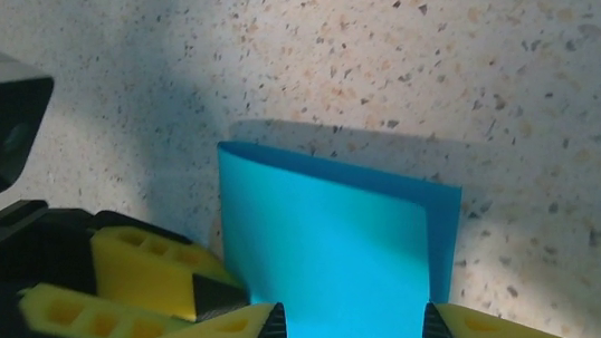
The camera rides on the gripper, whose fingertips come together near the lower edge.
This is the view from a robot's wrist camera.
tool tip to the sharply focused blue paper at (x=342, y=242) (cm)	4
